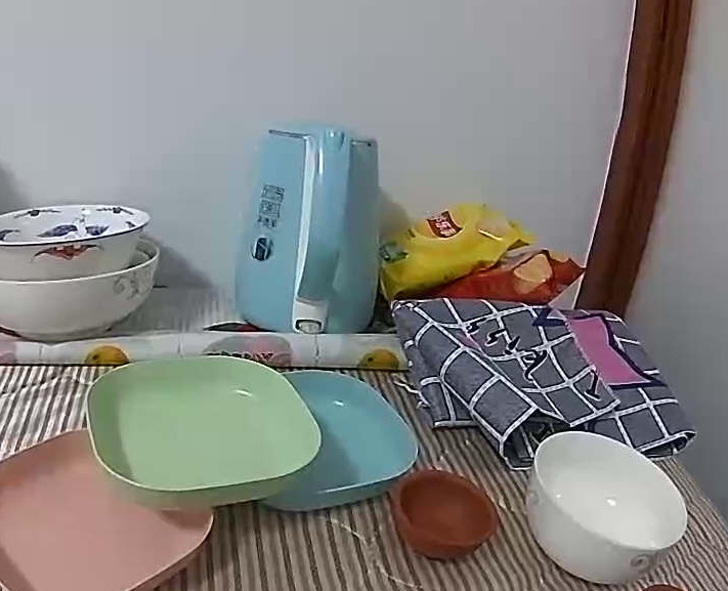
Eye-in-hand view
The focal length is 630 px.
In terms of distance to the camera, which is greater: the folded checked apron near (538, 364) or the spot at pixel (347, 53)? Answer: The spot at pixel (347, 53) is further.
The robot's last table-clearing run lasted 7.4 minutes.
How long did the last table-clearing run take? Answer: The last table-clearing run took 7.4 minutes.
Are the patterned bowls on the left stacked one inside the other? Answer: Yes, one patterned bowl is sitting inside the other.
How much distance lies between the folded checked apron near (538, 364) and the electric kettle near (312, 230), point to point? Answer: Straight line: 10 inches.
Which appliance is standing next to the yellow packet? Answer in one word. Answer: Kettle
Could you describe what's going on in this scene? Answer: A table with a striped cloth holds green, blue and pink plates, a small reddish-brown bowl and a white bowl. Behind them are two stacked patterned bowls, a light blue kettle, yellow and red packets, and a folded grey checked cloth. A plain pale wall and a brown wooden frame are in the background.
